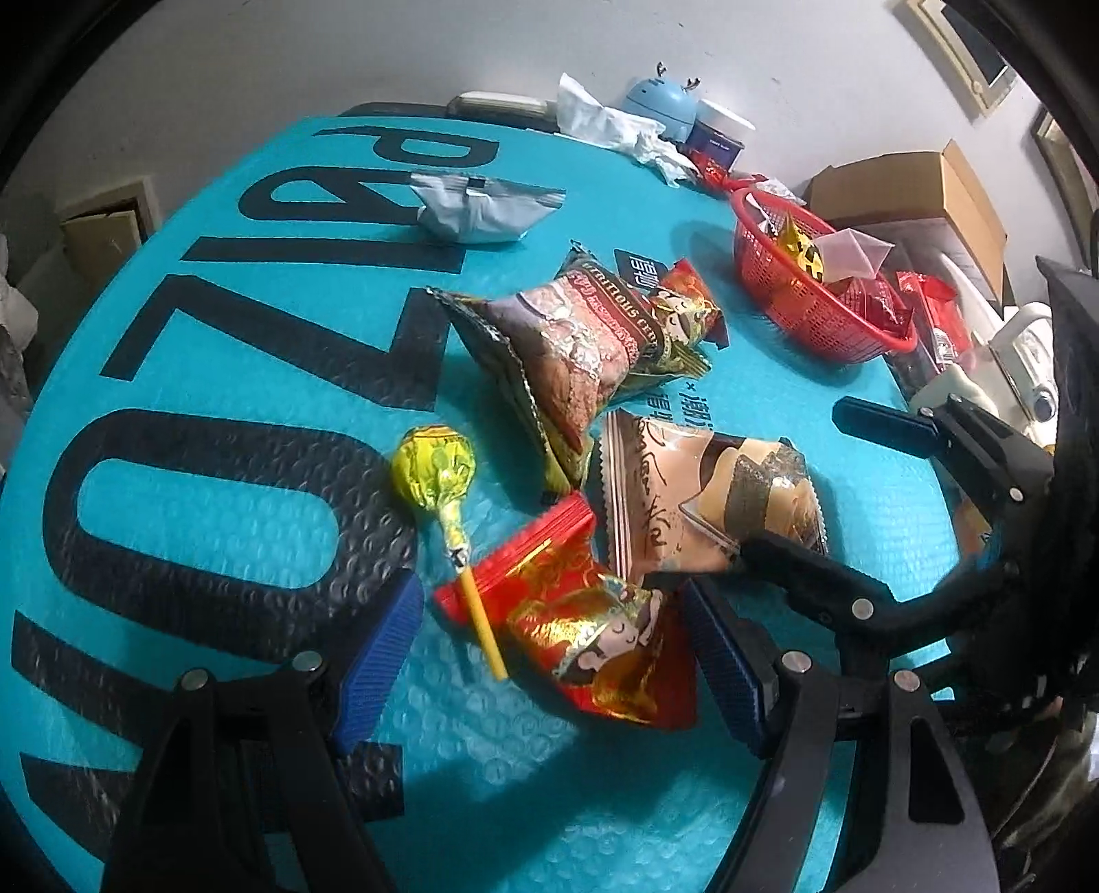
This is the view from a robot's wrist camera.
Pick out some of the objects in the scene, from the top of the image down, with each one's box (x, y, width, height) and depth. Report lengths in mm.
1. white tissue: [557, 74, 140, 112]; 330 mm
2. red candy wrapper: [683, 148, 84, 46]; 339 mm
3. silver snack packet: [411, 173, 154, 71]; 178 mm
4. red plastic basket: [731, 188, 186, 175]; 215 mm
5. white tissue: [813, 229, 81, 55]; 225 mm
6. brown snack bag: [429, 248, 235, 245]; 120 mm
7. red candy wrapper: [660, 258, 63, 87]; 188 mm
8. red candy wrapper: [826, 278, 87, 60]; 205 mm
9. beige snack packet: [600, 409, 227, 175]; 135 mm
10. yellow lollipop: [392, 425, 116, 256]; 116 mm
11. red candy wrapper: [474, 493, 222, 237]; 104 mm

